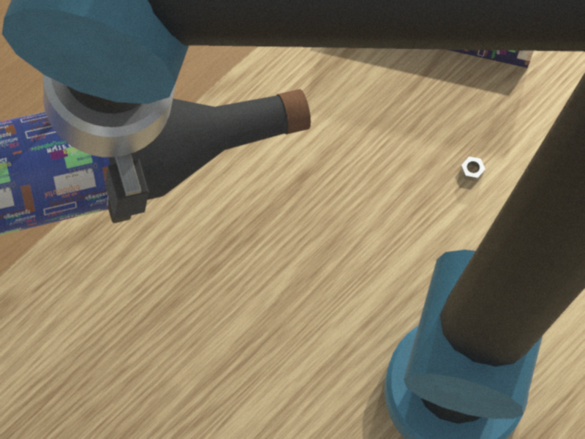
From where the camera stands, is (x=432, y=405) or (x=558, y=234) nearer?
(x=558, y=234)

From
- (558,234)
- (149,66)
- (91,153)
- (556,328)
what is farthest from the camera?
(556,328)

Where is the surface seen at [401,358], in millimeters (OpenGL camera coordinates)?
(96, -121, -1319)

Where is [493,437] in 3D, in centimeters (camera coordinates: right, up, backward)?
(17.3, -18.7, -129.5)

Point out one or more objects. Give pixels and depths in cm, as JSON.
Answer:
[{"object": "bottle", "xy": [180, 150], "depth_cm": 103.7}]

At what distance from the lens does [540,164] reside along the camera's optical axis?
0.840 meters

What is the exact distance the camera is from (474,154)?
4.683 feet

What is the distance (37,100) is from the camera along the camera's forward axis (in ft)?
7.925

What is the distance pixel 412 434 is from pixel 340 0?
67.3 cm

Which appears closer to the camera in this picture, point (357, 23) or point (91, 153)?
point (357, 23)

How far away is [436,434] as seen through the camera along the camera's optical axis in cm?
129.5

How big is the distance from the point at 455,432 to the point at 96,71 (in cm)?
61.6

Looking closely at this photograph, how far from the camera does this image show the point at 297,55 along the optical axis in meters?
1.462

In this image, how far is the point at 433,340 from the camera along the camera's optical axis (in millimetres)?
1140

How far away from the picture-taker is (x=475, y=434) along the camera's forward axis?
1.296 meters

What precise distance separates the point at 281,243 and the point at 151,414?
0.199 meters

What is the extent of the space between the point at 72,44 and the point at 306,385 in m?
0.634

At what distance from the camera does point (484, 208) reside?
140.8cm
